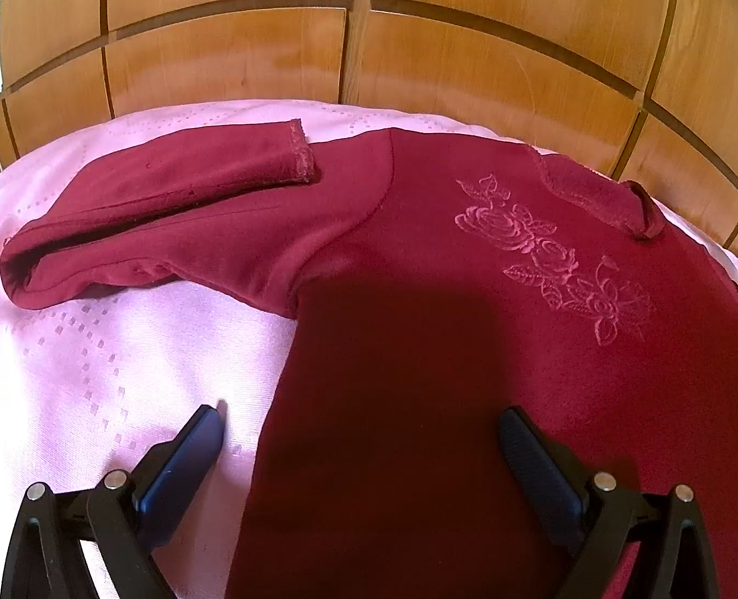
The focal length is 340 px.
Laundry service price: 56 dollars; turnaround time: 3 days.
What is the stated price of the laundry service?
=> 56 dollars
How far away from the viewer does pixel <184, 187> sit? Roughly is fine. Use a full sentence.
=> The scene depth at pixel <184, 187> is 0.14 m.
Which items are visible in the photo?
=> A dark red garment, a pale pink cloth, a wooden panelled surface and two gripper fingers are visible.
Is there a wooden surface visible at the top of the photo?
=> Yes, there is.
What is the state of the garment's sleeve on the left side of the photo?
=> Folded back
